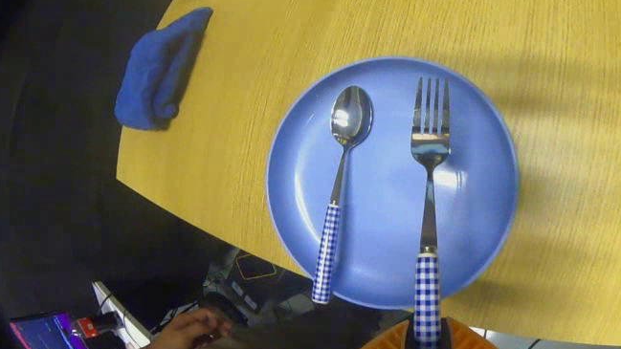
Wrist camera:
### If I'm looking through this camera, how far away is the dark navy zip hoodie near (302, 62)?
No dark navy zip hoodie in view, so I can't say.

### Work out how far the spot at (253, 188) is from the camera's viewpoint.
Somewhere near 13.4 inches.

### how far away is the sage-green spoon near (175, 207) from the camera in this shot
I can't find the sage-green spoon in this picture.

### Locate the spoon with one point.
(350, 117)

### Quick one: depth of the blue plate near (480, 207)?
Somewhere near 7.5 inches.

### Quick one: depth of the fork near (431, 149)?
Roughly 7.4 inches.

